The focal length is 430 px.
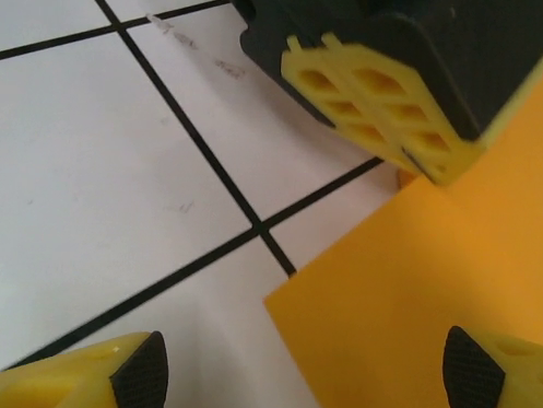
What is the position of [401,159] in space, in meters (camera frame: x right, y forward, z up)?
(0.037, 0.121, 0.013)

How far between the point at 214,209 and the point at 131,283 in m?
0.036

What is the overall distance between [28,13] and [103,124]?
0.185 feet

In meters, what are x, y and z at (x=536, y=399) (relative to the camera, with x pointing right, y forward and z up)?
(0.038, 0.060, -0.028)

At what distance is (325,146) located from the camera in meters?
0.172

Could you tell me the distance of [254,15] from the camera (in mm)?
98

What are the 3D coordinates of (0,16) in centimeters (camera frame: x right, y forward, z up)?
(-9.9, 16.1, 6.8)

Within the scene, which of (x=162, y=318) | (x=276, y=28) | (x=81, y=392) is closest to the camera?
(x=81, y=392)

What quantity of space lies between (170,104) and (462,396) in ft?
0.435

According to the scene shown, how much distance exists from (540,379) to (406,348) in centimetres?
7.7

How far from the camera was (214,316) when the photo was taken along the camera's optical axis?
5.21 inches

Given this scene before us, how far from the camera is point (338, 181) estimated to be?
0.546 feet

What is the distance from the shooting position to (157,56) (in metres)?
0.171

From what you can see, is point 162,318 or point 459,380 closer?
point 459,380

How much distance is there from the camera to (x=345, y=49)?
8.1 cm

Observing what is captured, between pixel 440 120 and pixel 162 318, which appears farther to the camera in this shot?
pixel 162 318

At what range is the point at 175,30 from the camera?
0.180m

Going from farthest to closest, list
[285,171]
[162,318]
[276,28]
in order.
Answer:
1. [285,171]
2. [162,318]
3. [276,28]

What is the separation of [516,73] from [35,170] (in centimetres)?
13.7

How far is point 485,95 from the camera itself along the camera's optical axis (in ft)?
0.273

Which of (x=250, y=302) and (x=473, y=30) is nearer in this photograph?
(x=473, y=30)

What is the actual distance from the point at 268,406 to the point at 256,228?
0.182 ft

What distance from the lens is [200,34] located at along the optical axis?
182mm
